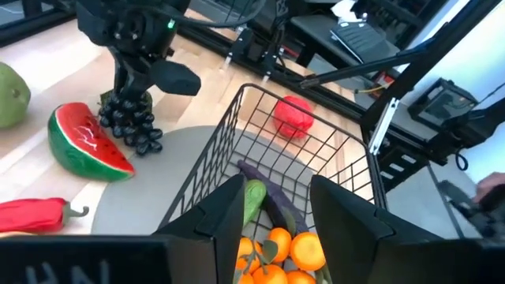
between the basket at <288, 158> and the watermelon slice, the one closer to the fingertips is the watermelon slice.
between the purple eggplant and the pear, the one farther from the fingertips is the pear.
